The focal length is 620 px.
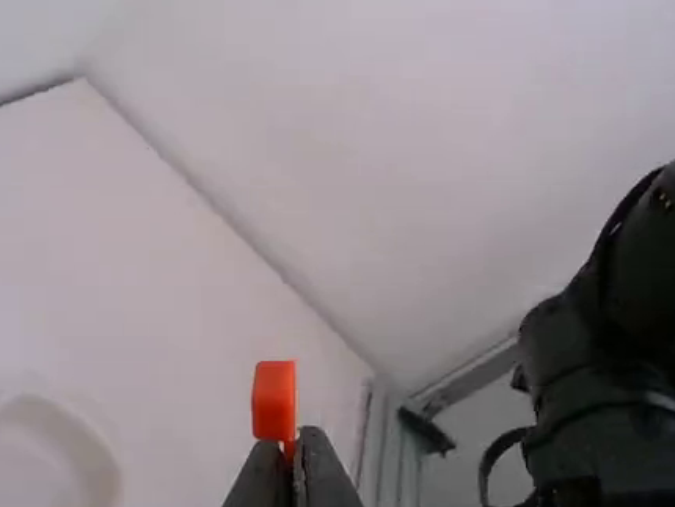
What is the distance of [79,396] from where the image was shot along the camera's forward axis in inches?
23.02

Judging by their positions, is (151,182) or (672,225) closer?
(672,225)

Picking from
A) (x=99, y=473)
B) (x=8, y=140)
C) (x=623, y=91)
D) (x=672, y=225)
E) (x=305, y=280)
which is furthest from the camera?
(x=305, y=280)

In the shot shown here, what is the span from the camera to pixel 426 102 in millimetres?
882

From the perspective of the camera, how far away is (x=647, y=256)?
9.72 inches

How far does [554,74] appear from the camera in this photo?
0.839 metres

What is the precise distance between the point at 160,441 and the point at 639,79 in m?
0.744

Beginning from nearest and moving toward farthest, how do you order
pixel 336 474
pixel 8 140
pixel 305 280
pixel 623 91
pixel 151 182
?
1. pixel 336 474
2. pixel 8 140
3. pixel 623 91
4. pixel 151 182
5. pixel 305 280

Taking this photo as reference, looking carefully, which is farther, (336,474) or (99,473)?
(99,473)

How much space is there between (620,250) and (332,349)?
800mm

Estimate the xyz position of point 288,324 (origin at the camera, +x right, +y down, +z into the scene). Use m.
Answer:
(-0.079, 0.111, 0.966)

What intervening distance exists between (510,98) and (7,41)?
64.4 centimetres

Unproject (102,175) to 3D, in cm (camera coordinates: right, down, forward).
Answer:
(-32.6, -10.9, 82.5)

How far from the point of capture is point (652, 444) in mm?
207

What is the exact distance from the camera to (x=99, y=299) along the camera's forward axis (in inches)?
26.92

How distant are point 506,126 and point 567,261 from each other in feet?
0.750

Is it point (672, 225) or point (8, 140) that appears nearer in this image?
point (672, 225)

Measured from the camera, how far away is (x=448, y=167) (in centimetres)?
91.9

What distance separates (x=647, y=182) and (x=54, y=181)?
0.684 meters

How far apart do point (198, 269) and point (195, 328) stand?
11.3 centimetres

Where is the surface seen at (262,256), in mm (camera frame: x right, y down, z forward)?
(-128, 5, 1033)

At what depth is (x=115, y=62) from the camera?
925 mm

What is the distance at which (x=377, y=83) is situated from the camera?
0.881m
